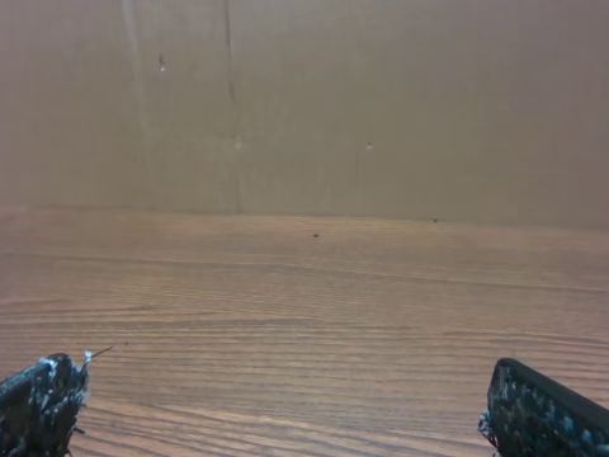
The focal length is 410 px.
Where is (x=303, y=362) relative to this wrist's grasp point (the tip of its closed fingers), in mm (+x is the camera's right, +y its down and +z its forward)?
(3, 81, 262)

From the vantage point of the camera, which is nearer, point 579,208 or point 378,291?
point 378,291

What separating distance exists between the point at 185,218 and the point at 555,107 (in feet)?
1.749

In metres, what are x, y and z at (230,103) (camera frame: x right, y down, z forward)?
(-0.106, -0.177, 0.582)

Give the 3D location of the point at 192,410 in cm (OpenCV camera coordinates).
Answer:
(-8.6, 13.9, 31.1)

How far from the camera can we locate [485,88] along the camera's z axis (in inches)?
21.08

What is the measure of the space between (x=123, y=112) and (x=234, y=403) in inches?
18.66

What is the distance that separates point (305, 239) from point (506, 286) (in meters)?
0.252

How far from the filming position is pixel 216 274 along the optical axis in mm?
488

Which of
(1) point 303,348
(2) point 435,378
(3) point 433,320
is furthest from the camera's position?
(3) point 433,320

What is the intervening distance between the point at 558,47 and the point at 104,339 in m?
0.607

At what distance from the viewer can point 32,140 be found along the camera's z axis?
64.4cm

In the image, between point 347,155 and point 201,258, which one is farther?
point 347,155

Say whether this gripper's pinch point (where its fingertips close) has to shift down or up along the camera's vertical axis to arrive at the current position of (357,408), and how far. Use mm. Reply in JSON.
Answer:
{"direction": "down", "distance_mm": 101}

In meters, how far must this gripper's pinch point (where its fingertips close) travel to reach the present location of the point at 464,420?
0.262

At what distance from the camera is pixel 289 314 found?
41.8cm

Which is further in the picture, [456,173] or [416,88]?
[456,173]

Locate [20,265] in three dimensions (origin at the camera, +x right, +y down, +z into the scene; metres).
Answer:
(-0.360, 0.048, 0.509)

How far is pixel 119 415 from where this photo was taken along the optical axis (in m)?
0.306

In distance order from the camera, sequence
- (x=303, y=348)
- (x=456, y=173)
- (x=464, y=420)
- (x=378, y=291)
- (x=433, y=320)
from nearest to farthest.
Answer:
(x=464, y=420) < (x=303, y=348) < (x=433, y=320) < (x=378, y=291) < (x=456, y=173)

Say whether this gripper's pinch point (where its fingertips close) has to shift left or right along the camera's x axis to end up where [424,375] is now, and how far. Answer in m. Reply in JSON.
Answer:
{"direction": "right", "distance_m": 0.102}

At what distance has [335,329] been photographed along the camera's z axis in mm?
397

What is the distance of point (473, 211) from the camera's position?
23.92 inches

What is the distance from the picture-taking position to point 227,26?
53.8cm

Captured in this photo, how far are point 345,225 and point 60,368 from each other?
1.756ft

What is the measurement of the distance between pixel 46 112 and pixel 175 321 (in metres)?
0.440

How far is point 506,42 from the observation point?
0.511 meters
